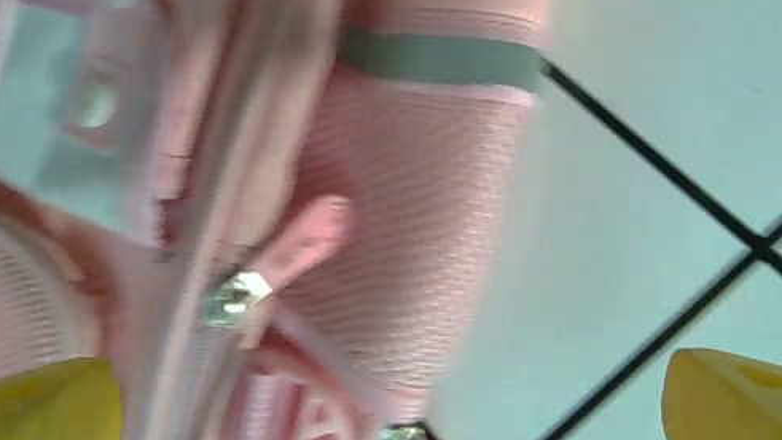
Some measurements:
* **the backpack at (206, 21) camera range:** 156 mm.
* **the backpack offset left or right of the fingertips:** 44 mm left.
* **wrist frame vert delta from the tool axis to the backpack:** 32 mm up.
